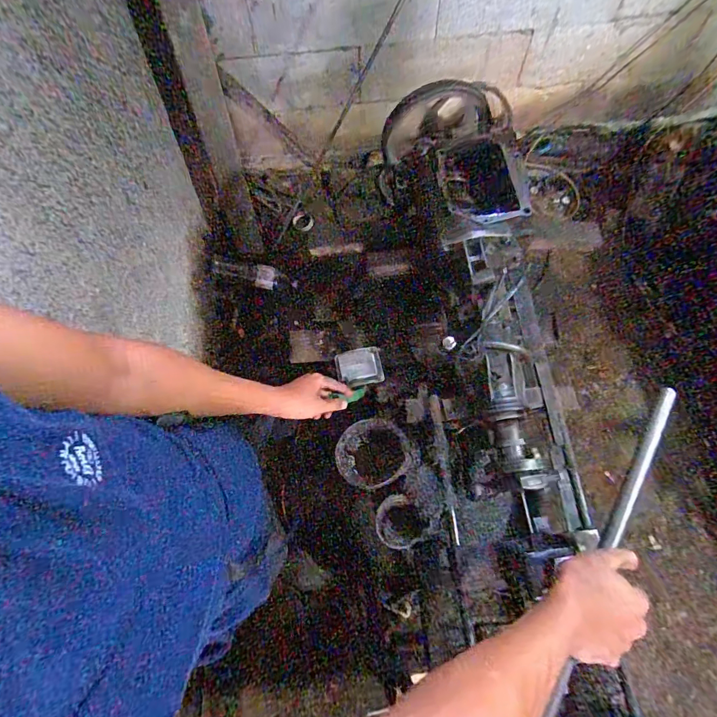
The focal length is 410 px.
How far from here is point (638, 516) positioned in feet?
4.054

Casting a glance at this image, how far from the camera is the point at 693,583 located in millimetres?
1164

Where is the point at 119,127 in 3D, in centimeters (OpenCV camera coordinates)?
(-57.9, -55.9, 98.1)

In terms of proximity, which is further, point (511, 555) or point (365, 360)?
point (365, 360)

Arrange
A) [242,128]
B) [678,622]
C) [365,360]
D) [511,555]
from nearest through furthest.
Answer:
[511,555]
[365,360]
[678,622]
[242,128]

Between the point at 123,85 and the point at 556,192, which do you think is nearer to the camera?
the point at 123,85

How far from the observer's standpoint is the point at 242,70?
1.356 m

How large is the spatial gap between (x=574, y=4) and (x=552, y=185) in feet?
1.825

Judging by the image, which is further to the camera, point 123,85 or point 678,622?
point 678,622

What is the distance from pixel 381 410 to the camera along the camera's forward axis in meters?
0.731

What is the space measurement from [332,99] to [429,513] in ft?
4.640

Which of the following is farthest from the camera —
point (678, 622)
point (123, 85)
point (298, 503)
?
point (678, 622)

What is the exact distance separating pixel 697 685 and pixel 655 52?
1.909 meters

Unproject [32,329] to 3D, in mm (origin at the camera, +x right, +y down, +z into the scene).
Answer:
(-531, -48, 660)

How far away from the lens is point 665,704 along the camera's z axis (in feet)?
3.611

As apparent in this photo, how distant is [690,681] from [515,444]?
1119 mm

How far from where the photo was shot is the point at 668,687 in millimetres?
1118

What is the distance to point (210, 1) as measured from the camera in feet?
3.813

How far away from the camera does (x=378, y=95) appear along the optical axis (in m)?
1.417

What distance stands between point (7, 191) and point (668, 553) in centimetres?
179.4

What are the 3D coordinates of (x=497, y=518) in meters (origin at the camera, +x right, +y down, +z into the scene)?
(0.211, 0.242, 0.613)

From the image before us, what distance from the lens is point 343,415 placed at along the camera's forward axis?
744 millimetres

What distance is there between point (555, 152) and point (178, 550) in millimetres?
1841
